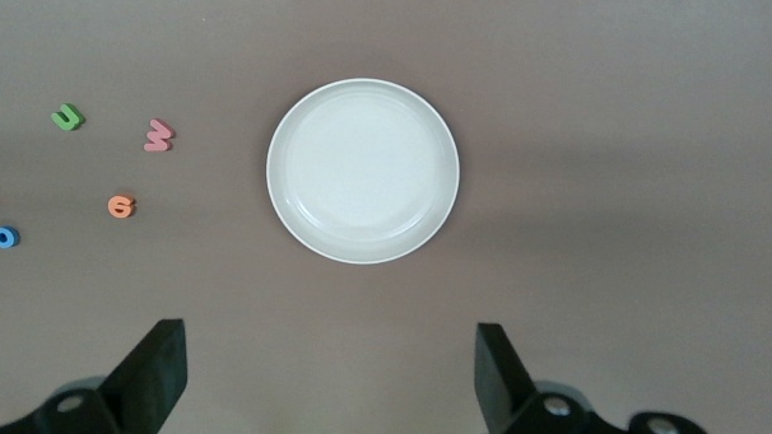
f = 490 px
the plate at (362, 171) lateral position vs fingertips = Right 0.01m.
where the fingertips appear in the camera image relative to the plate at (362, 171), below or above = Below.
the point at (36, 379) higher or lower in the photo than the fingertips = Lower.
